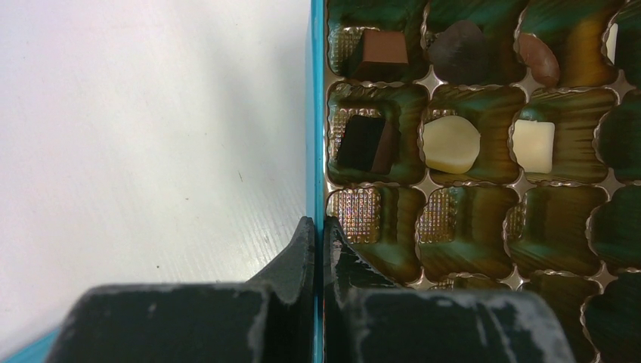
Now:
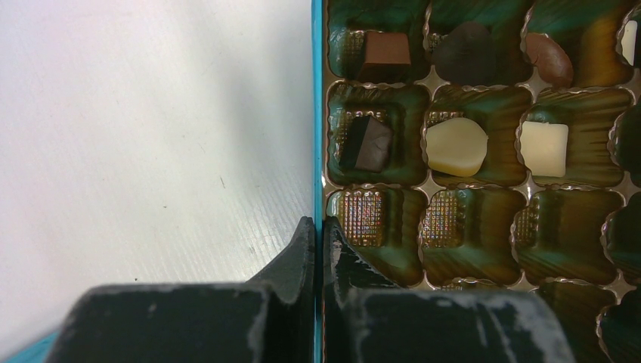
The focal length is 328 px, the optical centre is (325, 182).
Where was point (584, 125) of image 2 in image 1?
[570, 123]
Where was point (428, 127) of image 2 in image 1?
[424, 126]
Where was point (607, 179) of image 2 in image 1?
[591, 175]
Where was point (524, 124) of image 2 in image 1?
[517, 123]
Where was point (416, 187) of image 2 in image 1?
[414, 186]
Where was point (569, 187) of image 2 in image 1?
[558, 184]
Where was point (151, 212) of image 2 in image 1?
[169, 206]
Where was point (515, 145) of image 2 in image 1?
[508, 143]
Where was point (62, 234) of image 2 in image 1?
[85, 226]
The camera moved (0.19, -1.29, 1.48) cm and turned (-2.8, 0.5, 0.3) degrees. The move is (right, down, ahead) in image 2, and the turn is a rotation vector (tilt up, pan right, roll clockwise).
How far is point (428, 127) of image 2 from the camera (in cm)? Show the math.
Match in image 1: (424, 126)
Lens distortion: small
Corrected for the turn = (424, 126) rotated by (2.8, -0.5, -0.3) degrees = (421, 109)
Shift in y = 109 − 127 = -18 px
Pixels from centre = 109 − 182 = -73 px
Depth = (focal length × move down − pixels from centre × move ahead) / shift = (328 × (-1.29) − (-73) × 1.48) / (-18) = (-423.12 − (-108.04)) / (-18) = -315.08 / (-18) = 17.5 cm
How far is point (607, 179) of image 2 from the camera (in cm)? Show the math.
Match in image 1: (591, 175)
Lens distortion: small
Corrected for the turn = (591, 175) rotated by (2.8, -0.5, -0.3) degrees = (587, 158)
Shift in y = 158 − 179 = -21 px
Pixels from centre = 158 − 182 = -24 px
Depth = (focal length × move down − pixels from centre × move ahead) / shift = (328 × (-1.29) − (-24) × 1.48) / (-21) = (-423.12 − (-35.52)) / (-21) = -387.6 / (-21) = 18.5 cm
